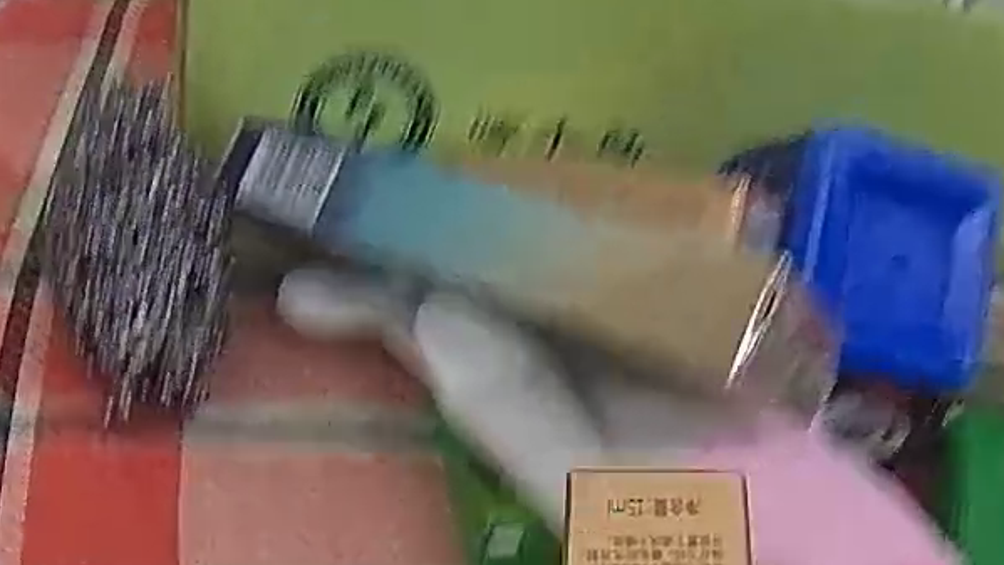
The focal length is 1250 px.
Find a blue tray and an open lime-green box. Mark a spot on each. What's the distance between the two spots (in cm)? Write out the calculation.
Blue tray: pixel (894, 248), depth ≈ 28.0 cm
Open lime-green box: pixel (677, 31), depth ≈ 29.6 cm
Gap across the image ≈ 7.6 cm
Depth gap = 29.6 - 28.0 = 1.6 cm
Distance = √(gap across the image² + depth gap²) = √(7.6² + 1.6²) = 7.8 cm
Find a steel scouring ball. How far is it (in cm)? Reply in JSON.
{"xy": [141, 248], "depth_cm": 24.3}
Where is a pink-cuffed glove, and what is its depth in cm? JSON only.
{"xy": [830, 559], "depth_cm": 24.2}
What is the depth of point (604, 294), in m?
0.226
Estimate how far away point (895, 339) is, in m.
0.279
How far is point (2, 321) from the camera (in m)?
0.260
